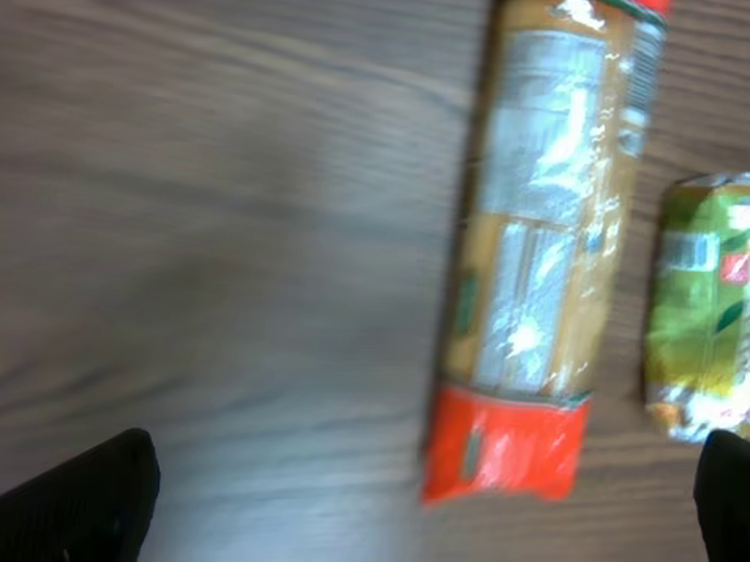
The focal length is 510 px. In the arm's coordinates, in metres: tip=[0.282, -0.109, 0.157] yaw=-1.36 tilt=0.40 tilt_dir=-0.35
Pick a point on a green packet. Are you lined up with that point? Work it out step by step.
Green packet: pixel (723, 307)
Spot straight below the gripper: (344, 306)
Error right in the image ≈ 0.188 m
Error up in the image ≈ 0.002 m
Image right, in the arm's axes = (cos(yaw), sin(yaw)) = (cos(-1.36), sin(-1.36)) = (0.209, -0.978)
Image up, in the arm's axes = (-sin(yaw), cos(yaw)) = (0.978, 0.209)
Move = error right × image right + error up × image up = 0.188 × (0.209, -0.978) + 0.002 × (0.978, 0.209) = (0.041, -0.183) m
Goal = tip + move = (0.282, -0.109) + (0.041, -0.183) = (0.323, -0.292) m
Length of the move = √(0.041² + (-0.183)²) = 0.188 m
Lined up (within 0.02 m)? 0.188 ≥ 0.02, so no
